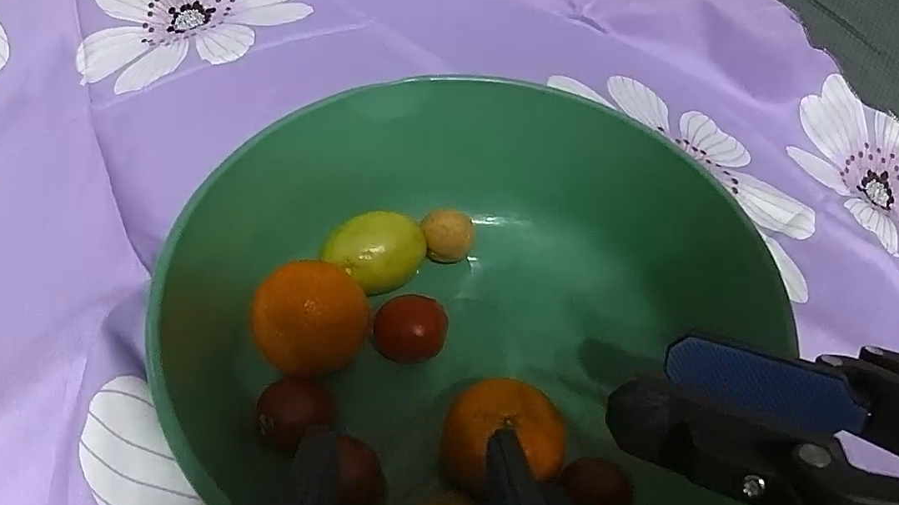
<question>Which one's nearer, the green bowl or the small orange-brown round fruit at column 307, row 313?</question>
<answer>small orange-brown round fruit</answer>
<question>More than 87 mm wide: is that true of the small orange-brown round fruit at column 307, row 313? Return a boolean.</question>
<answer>false</answer>
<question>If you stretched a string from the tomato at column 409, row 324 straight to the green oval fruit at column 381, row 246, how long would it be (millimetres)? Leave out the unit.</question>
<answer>35</answer>
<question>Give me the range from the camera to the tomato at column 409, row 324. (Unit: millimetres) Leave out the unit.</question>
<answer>193</answer>
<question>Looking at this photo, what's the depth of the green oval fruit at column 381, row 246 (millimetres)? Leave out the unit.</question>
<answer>203</answer>
